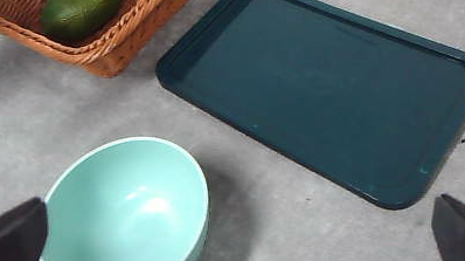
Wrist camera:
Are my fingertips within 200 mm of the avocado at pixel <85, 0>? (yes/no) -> no
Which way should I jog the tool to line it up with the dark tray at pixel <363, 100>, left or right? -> right
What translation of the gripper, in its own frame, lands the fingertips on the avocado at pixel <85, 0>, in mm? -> The hand-frame displacement from the fingertips to the avocado at pixel <85, 0> is 151 mm left, 37 mm down and 409 mm forward.
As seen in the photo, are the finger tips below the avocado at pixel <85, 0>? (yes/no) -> Yes.
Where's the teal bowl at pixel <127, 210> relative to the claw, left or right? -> My answer: left.
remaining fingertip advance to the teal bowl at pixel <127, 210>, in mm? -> The teal bowl at pixel <127, 210> is 243 mm ahead.
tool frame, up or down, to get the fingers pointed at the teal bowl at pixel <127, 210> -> To aim directly at the teal bowl at pixel <127, 210>, the end effector must shift, in its own frame, down.
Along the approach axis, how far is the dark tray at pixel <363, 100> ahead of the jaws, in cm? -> That'd be 30.5 cm.
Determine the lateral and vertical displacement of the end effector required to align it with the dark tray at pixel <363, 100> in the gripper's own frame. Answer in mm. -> The alignment correction needed for the dark tray at pixel <363, 100> in the gripper frame is 105 mm right and 99 mm down.
